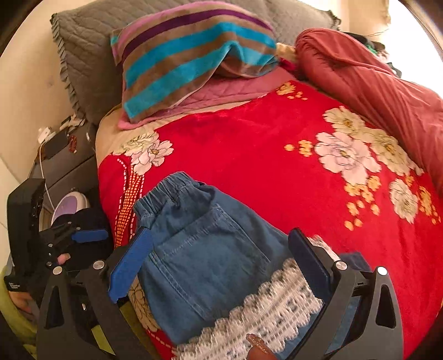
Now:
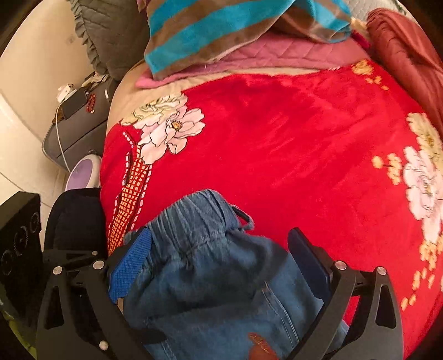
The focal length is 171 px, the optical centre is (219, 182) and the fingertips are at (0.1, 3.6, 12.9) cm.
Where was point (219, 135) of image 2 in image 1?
[183, 153]
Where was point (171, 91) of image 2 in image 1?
[146, 130]
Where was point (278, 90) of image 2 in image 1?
[218, 121]
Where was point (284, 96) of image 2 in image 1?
[222, 123]
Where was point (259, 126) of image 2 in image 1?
[208, 144]
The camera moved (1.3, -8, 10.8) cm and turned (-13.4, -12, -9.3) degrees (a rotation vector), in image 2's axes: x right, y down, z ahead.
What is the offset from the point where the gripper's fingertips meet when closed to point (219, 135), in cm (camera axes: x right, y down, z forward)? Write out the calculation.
Same point in image 1: (183, 153)
Lens distortion: small
With the camera's turn undone = (183, 153) rotated by (13.4, 12, 9.3) degrees = (227, 107)
Parallax in y = 107 - 135 = -28 px
Pixels from centre = 107 - 182 = -75 px
Depth = (focal length × move down - pixels from centre × move ahead) / parallax = (171 × (-8) - (-75) × 10.8) / (-28) = (-1368 - (-810)) / (-28) = -558 / (-28) = 19.9 cm
Right of the camera ≈ -0.1 cm
Down from the camera ≈ -5.7 cm
Offset = (right, down, depth) - fingertips = (-0.1, -5.7, 19.9) - (0.1, 3.6, 12.9) = (-0.2, -9.3, 7.0) cm
Is that point where the fingertips would close? no
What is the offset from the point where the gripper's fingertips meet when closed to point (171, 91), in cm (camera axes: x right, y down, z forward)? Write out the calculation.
Same point in image 1: (146, 130)
Lens distortion: too large to triangulate
Estimated depth ≈ 27.6 cm
Right of the camera ≈ -9.1 cm
Down from the camera ≈ -17.1 cm
Offset = (right, down, depth) - fingertips = (-9.1, -17.1, 27.6) - (0.1, 3.6, 12.9) = (-9.2, -20.7, 14.7) cm
Is that point where the fingertips would close? no
